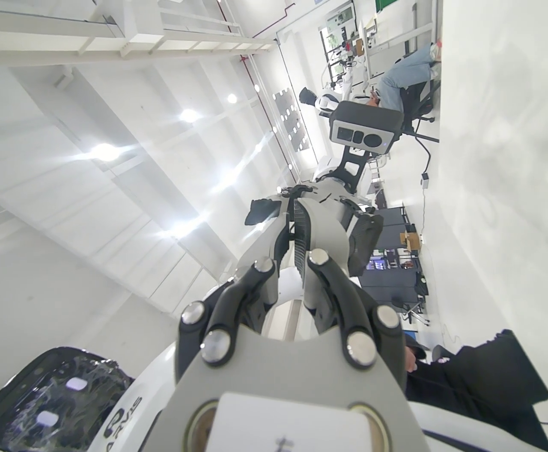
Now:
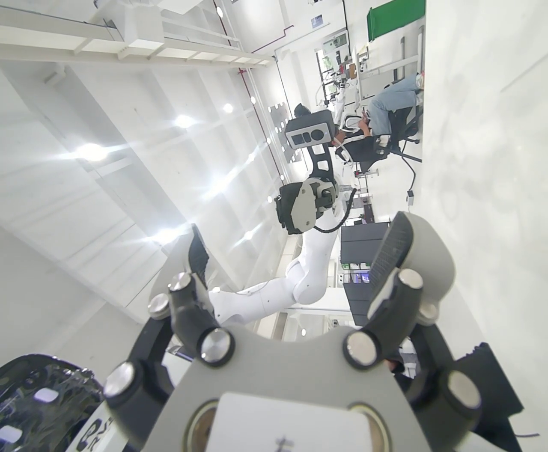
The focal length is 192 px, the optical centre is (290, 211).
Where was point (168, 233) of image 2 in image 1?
[182, 227]
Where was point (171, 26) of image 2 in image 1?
[170, 17]
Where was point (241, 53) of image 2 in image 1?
[242, 39]
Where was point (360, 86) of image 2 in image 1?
[369, 63]
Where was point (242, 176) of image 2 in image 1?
[251, 168]
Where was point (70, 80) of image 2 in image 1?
[78, 81]
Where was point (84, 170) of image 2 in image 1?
[100, 171]
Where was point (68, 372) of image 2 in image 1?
[95, 363]
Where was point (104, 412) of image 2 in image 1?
[126, 402]
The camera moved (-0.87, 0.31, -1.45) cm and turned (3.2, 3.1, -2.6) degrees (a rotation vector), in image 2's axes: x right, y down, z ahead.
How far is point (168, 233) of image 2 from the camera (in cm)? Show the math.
Match in image 1: (182, 227)
Lens distortion: small
Corrected for the turn = (182, 227) rotated by (-3.2, -3.1, 2.6) degrees = (166, 233)
Parallax in x = 166 - 168 = -2 px, too small to triangulate
Depth by eye ≈ 446.6 cm
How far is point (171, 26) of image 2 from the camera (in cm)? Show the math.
Match in image 1: (170, 17)
Lens distortion: small
Corrected for the turn = (170, 17) rotated by (-3.2, -3.1, 2.6) degrees = (171, 26)
Parallax in x = 171 - 171 = 0 px, too small to triangulate
Depth by eye ≈ 434.5 cm
